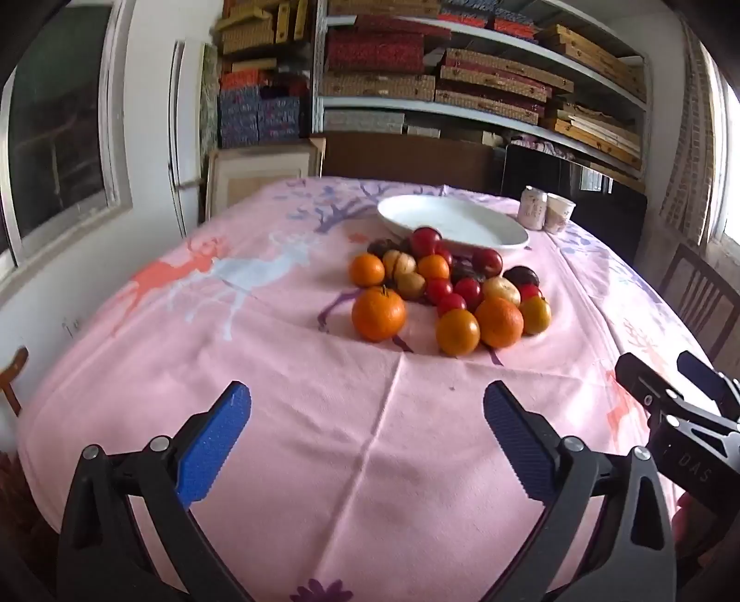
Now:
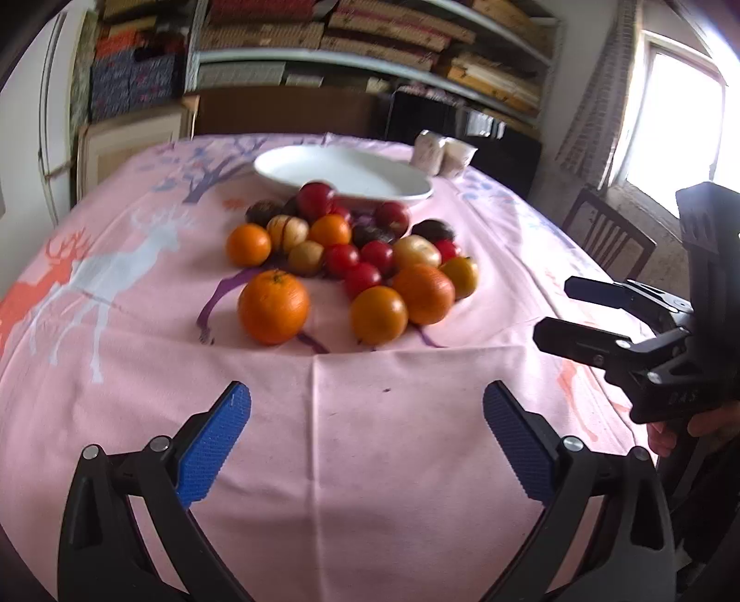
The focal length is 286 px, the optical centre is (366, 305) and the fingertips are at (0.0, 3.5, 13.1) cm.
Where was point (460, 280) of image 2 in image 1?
[533, 316]
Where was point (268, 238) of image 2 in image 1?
[382, 266]
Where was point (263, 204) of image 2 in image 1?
[382, 241]
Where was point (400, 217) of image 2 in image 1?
[494, 262]
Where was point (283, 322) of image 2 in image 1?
[384, 324]
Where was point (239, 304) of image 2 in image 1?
[353, 309]
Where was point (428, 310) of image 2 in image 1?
[499, 333]
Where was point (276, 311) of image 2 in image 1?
[380, 315]
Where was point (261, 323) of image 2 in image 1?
[367, 323]
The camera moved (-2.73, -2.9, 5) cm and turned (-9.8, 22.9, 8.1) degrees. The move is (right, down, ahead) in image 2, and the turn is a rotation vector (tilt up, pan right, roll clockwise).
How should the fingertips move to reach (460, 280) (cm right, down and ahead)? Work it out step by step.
In image 1: (533, 316)
Lens distortion: too large to triangulate
Estimated depth ≈ 22.9 cm
Right of the camera ≈ 7.9 cm
Down from the camera ≈ -2.0 cm
Offset = (right, down, depth) - fingertips = (7.9, -2.0, 22.9) - (0.0, 3.5, 13.1) = (7.9, -5.5, 9.8) cm
Would the fingertips close on that exact spot? no
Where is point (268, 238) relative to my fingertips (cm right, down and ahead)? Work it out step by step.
In image 1: (382, 266)
Lens distortion: too large to triangulate
Estimated depth ≈ 22.1 cm
Right of the camera ≈ -8.1 cm
Down from the camera ≈ -5.5 cm
Offset = (right, down, depth) - fingertips = (-8.1, -5.5, 22.1) - (0.0, 3.5, 13.1) = (-8.1, -9.0, 9.0) cm
Would the fingertips close on that exact spot? no
